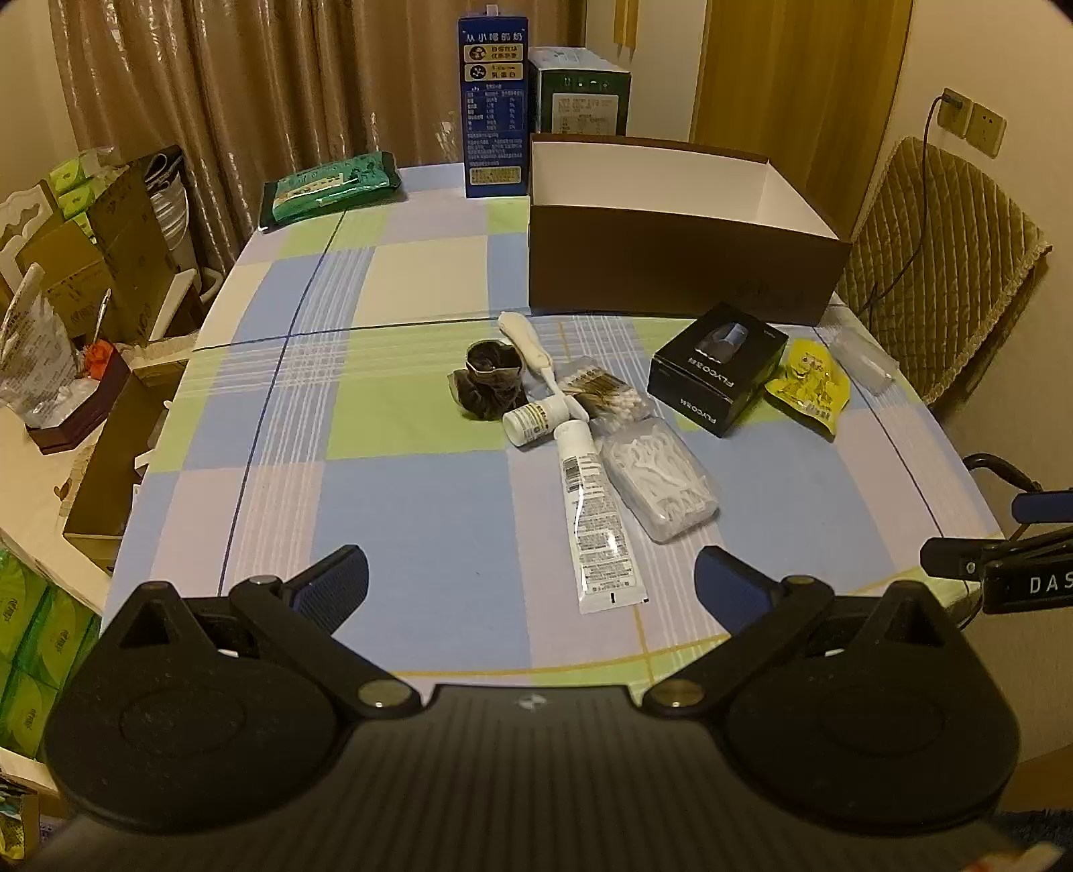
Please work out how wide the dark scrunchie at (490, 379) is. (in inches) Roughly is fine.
My estimate is 2in.
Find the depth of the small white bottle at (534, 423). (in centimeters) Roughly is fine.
Approximately 38cm.
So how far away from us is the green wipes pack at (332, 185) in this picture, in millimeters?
Looks like 641mm.
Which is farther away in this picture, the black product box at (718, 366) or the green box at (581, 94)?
I think the green box.
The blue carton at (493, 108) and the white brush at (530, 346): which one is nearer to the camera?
Looks like the white brush.
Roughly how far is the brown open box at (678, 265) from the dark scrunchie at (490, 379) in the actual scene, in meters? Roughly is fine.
I'd say 0.23m.
